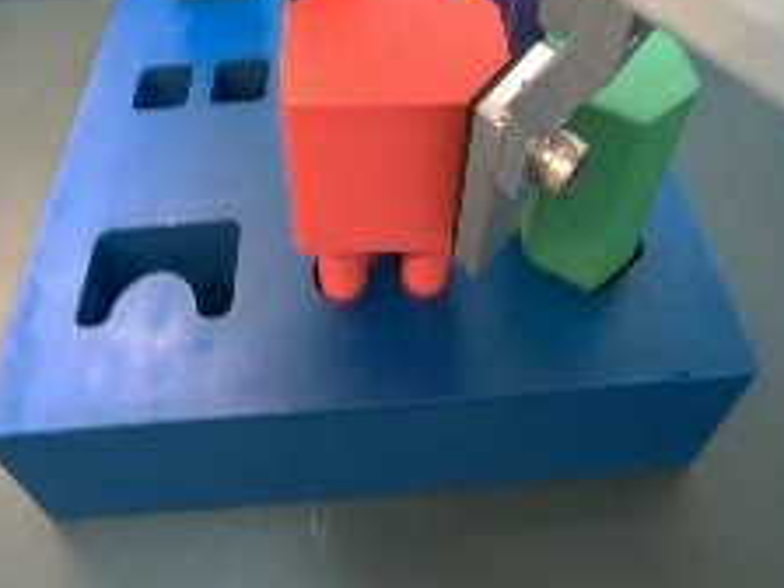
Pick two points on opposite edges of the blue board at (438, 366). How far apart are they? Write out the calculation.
Actual span ≈ 23.6 cm
Endpoints: (51, 202), (679, 468)
Span in pixels = √((679 − 51)² + (468 − 202)²) = 682 px
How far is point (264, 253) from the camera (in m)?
0.184
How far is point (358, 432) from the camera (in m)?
0.164
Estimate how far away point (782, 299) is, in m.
0.230
